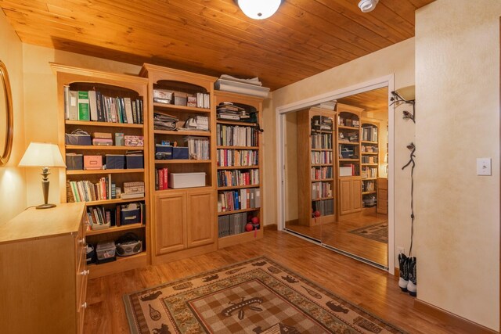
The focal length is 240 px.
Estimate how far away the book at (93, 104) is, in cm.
245.7
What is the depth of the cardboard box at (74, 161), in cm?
239.4
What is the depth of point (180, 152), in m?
2.961
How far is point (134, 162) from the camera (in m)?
2.637
